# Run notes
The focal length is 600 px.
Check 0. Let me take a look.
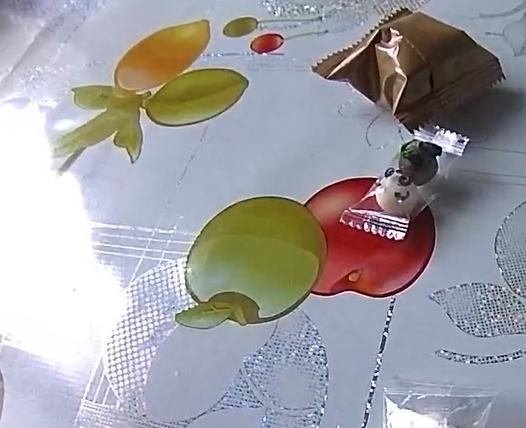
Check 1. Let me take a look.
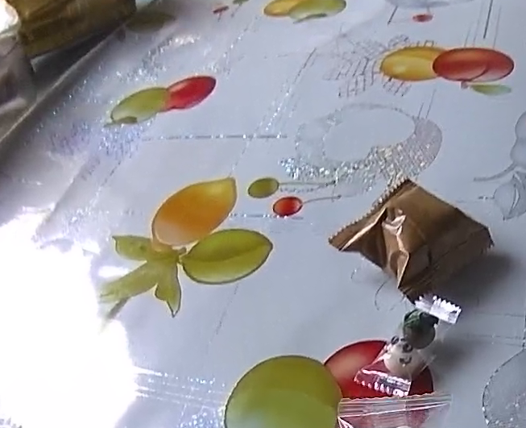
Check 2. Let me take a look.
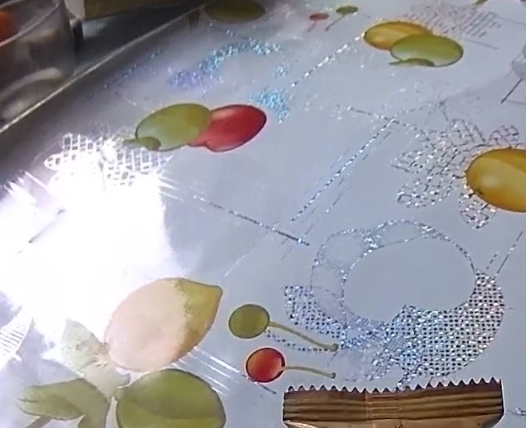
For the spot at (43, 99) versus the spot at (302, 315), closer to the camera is the spot at (302, 315).
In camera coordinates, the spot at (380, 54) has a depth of 44.7 centimeters.
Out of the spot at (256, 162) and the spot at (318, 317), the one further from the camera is the spot at (256, 162).
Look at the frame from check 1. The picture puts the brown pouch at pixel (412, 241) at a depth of 26.6 centimeters.
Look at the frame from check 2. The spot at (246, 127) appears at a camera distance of 39.5 centimeters.
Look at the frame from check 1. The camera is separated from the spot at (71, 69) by 55.2 centimeters.
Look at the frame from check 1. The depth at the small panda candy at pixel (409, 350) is 24.2 centimeters.
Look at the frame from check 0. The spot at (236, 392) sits 18.9 centimeters from the camera.
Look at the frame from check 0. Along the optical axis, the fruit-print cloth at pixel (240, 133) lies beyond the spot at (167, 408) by 7.4 centimeters.
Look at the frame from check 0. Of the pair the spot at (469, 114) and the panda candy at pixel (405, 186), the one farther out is the spot at (469, 114).
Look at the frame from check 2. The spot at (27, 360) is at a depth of 28.2 centimeters.
